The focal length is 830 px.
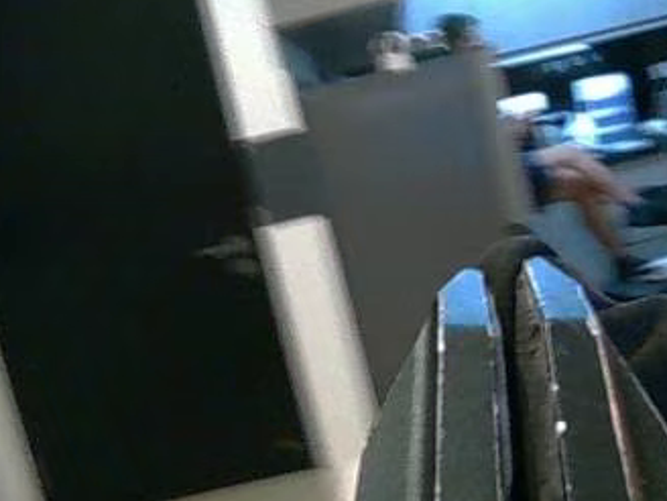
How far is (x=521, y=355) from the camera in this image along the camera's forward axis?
0.084m

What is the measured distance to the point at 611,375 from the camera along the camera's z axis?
0.080m

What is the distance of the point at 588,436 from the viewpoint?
0.072 m

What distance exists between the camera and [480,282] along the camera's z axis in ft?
0.321

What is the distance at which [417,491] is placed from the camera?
0.069 m
